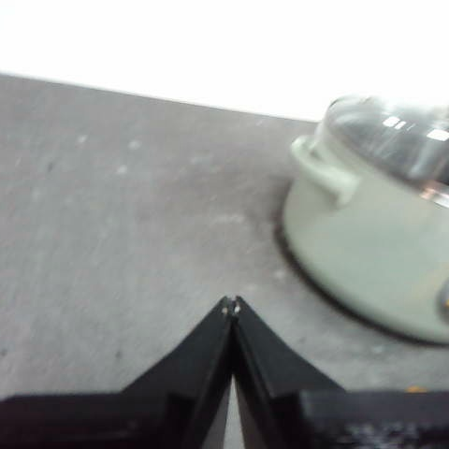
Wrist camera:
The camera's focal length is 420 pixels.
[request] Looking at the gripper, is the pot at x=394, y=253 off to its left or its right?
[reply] right
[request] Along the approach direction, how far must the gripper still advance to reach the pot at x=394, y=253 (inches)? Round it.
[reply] 7 inches
